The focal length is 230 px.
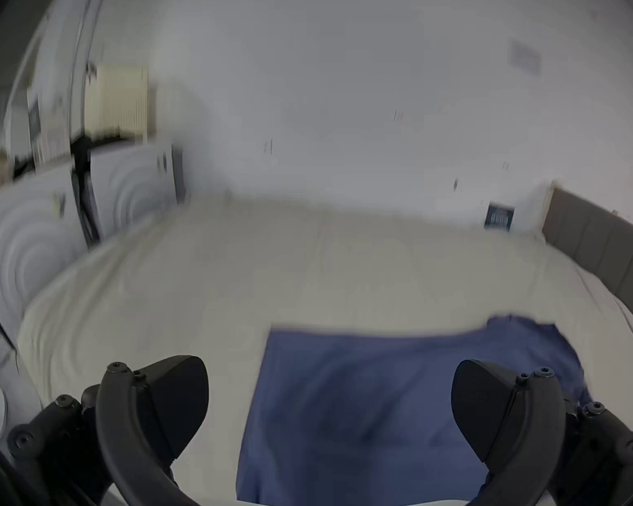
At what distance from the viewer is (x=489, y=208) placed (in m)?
0.997

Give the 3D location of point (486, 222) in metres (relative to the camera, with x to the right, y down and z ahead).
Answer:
(0.915, -0.162, 1.032)

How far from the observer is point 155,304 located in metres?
0.436

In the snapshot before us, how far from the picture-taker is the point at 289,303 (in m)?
0.476

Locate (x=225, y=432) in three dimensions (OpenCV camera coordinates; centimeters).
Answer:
(-12.8, 24.3, 24.1)

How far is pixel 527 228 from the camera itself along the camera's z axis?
96.6 cm

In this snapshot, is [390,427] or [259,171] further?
[259,171]

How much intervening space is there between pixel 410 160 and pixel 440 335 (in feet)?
2.921

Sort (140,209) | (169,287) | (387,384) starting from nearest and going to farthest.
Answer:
(387,384), (169,287), (140,209)

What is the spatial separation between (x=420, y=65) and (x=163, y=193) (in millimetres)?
1507

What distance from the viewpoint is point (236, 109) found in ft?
3.506

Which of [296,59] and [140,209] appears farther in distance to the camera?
[140,209]

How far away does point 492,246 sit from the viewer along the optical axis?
2.491 feet

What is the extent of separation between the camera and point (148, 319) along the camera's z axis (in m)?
0.398

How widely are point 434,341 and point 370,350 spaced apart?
131 mm

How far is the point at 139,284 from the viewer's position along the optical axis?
1.600 feet

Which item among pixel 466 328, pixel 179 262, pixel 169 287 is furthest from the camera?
pixel 179 262

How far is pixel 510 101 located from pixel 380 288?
117.8cm

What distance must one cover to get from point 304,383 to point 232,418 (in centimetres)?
12.1

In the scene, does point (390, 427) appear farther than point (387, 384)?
No

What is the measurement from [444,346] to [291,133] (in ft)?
3.654

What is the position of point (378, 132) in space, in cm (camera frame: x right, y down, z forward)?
(28.8, -57.5, 98.1)

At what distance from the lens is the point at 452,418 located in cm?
24.8
